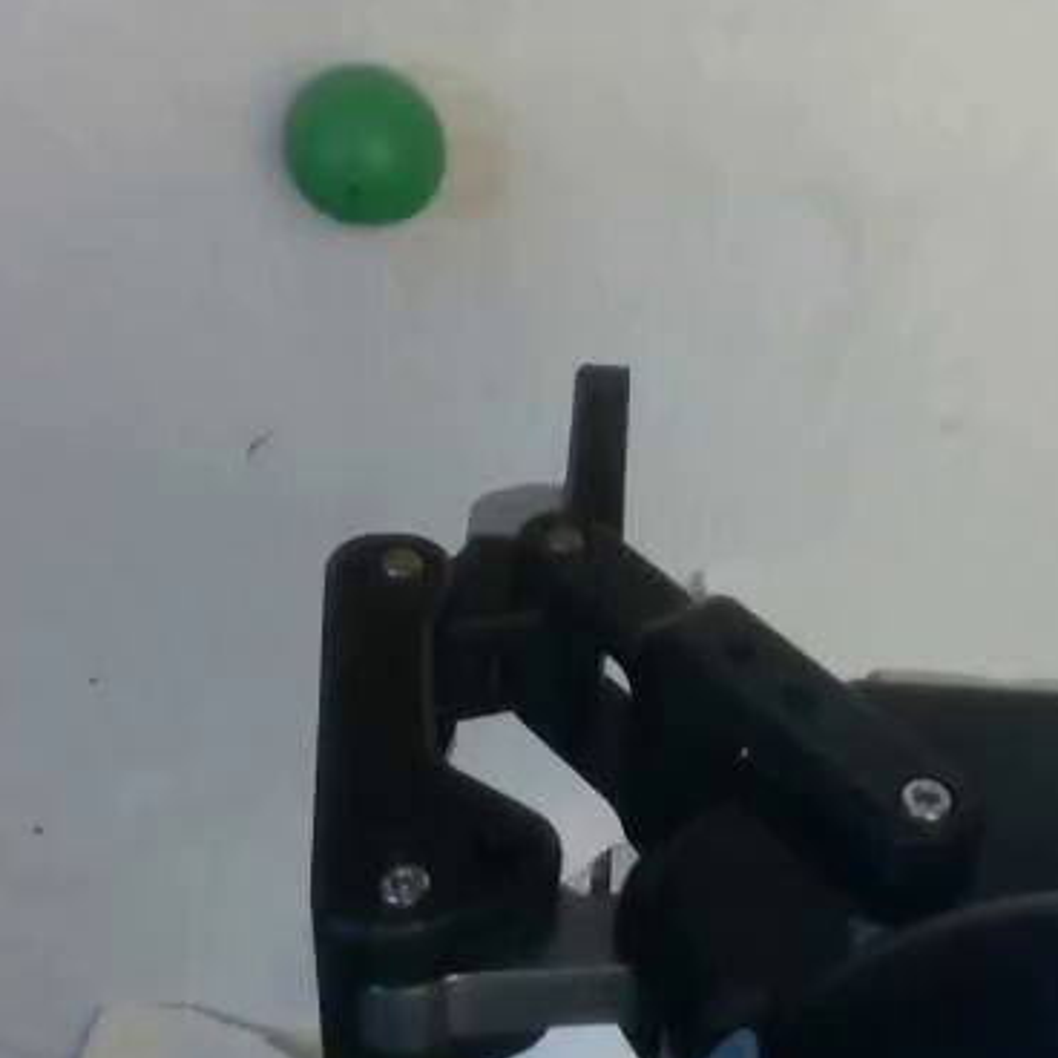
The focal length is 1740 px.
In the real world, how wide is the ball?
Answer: 44 mm.
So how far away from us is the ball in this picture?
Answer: 471 mm.
